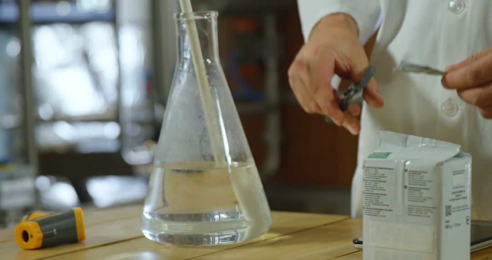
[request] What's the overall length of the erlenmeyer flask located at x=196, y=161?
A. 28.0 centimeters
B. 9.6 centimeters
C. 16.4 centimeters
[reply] A
